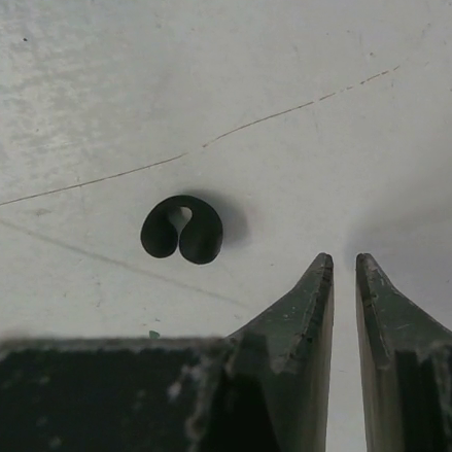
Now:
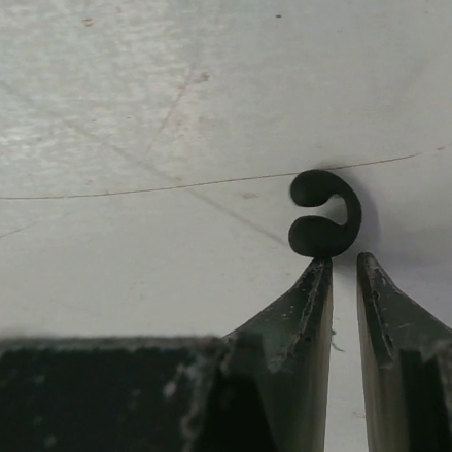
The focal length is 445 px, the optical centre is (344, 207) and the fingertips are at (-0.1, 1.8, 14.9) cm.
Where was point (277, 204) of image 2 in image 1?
[71, 216]
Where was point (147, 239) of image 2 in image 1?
out of view
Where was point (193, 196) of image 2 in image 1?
out of view
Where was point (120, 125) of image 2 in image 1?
out of view
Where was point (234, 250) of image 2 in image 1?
[40, 268]
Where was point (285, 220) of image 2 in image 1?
[83, 231]
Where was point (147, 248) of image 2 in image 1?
out of view
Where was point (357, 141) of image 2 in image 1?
[130, 148]
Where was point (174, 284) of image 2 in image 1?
out of view
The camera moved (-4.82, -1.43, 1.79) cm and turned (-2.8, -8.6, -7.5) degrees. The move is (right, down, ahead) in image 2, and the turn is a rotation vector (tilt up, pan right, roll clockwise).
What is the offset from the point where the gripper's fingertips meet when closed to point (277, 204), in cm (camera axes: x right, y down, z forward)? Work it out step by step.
Same point in image 1: (71, 216)
Lens distortion: small
Without the rotation = (71, 216) rotated by (2.8, 8.6, 7.5) degrees = (158, 165)
Parallax in x = 158 − 277 = -119 px
Pixels from centre = 158 − 344 = -186 px
Depth = (focal length × move right − pixels from centre × move ahead) / parallax = (445 × (-4.82) − (-186) × 1.79) / (-119) = (-2144.9 − (-332.94)) / (-119) = -1811.96 / (-119) = 15.2 cm
Right of the camera = (x − centre x) × depth / focal length = (277 − 344) × 15.2 / 445 = -2.3 cm
Down from the camera = (y − centre y) × depth / focal length = (204 − 207) × 15.2 / 445 = -0.1 cm
From the fingertips = (right, down, depth) − fingertips = (-2.3, -0.1, 15.2) − (-0.1, 1.8, 14.9) = (-2.2, -1.9, 0.3) cm
Between the fingers? no
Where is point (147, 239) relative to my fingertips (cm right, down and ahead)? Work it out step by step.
Same point in image 1: out of view, so can't triangulate
Depth by eye ≈ 16.2 cm
Right of the camera = (x − centre x) × depth / focal length = (147 − 344) × 16.2 / 445 = -7.2 cm
Down from the camera = (y − centre y) × depth / focal length = (239 − 207) × 16.2 / 445 = 1.2 cm
From the fingertips = (right, down, depth) − fingertips = (-7.2, 1.2, 16.2) − (-0.1, 1.8, 14.9) = (-7.1, -0.6, 1.3) cm
Between the fingers? no
